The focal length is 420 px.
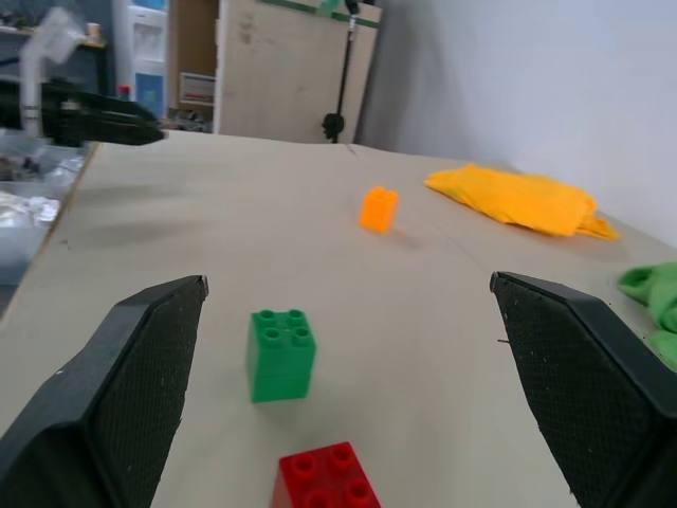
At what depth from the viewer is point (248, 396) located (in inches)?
9.22

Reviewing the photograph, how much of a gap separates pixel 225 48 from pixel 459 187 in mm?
884

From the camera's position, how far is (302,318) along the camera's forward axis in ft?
0.79

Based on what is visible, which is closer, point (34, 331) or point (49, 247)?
point (34, 331)

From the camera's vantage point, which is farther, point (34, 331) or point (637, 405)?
point (34, 331)

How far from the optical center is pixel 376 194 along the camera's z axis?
1.525 ft

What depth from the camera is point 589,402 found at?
67mm

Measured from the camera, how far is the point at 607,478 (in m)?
0.06

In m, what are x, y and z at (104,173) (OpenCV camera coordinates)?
(-0.257, -0.087, 0.465)

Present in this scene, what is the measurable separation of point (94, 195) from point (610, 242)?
2.206 feet

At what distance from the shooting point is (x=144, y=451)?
0.07 m

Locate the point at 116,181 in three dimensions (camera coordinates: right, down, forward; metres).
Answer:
(-0.234, -0.075, 0.450)

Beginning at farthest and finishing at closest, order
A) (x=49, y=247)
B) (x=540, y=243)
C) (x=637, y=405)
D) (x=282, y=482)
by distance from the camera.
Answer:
(x=540, y=243) > (x=49, y=247) > (x=282, y=482) > (x=637, y=405)

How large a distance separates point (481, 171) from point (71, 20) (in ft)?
1.73

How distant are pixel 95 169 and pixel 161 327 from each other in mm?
473

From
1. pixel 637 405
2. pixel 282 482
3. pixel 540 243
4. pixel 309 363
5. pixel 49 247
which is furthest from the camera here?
pixel 540 243

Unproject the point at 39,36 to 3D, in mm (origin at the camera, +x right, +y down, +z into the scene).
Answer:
(-240, -175, 339)

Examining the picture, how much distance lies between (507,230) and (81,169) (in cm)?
52.8

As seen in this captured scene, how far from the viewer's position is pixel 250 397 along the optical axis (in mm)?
233

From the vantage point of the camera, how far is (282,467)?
16.0cm

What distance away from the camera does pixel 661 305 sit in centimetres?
38.3

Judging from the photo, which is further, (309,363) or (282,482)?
(309,363)

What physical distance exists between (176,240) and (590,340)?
0.35m
